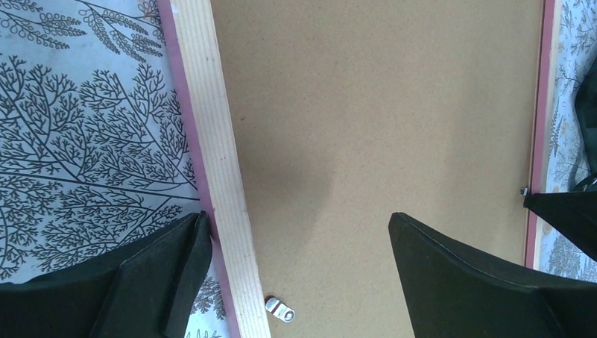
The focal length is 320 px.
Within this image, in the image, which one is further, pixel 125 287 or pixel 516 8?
pixel 516 8

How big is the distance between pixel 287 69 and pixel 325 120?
1.41 inches

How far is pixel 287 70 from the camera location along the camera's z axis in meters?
0.165

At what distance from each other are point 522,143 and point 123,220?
348mm

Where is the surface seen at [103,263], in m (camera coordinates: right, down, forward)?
(-0.052, 0.025, 0.085)

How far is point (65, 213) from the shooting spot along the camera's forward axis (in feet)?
0.406

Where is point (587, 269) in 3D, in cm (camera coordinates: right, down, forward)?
(47.8, 16.6, 51.4)

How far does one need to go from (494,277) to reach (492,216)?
0.268 metres

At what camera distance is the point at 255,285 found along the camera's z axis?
16.7 centimetres

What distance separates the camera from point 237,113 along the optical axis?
0.154 metres

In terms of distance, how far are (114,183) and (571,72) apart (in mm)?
466

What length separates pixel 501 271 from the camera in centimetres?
7.5

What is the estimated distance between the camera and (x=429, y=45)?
0.220 meters

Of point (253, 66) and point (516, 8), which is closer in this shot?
point (253, 66)

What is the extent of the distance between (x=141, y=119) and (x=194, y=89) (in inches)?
0.98

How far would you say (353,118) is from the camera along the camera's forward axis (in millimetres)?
193

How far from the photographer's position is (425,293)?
10.4cm

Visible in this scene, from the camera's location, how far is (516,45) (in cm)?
28.2

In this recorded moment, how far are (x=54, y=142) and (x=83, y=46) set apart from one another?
0.037m

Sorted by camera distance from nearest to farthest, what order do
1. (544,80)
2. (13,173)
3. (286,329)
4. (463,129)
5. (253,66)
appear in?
(13,173)
(253,66)
(286,329)
(463,129)
(544,80)

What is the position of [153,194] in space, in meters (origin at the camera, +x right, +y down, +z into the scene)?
(-0.063, 0.011, 0.140)

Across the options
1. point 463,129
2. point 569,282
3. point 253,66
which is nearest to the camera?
point 569,282

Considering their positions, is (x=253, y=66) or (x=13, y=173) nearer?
(x=13, y=173)
